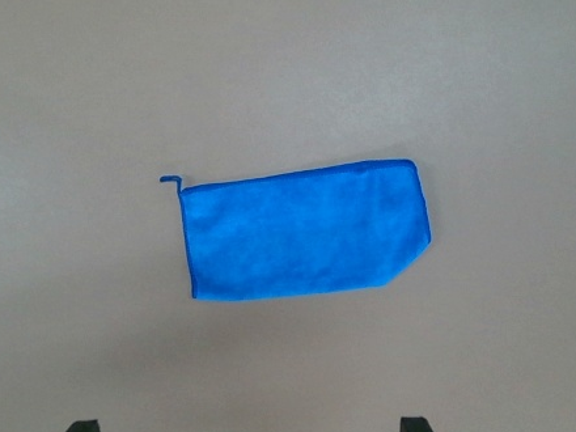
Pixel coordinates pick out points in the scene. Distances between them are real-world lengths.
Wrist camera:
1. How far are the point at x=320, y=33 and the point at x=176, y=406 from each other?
It's about 50.2 cm.
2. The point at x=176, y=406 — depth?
About 65.4 cm from the camera.
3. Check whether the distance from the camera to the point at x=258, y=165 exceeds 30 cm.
Yes.
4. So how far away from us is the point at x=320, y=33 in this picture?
I'd say 60.0 cm.
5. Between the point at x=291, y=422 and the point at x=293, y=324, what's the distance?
Estimated: 13.3 cm.
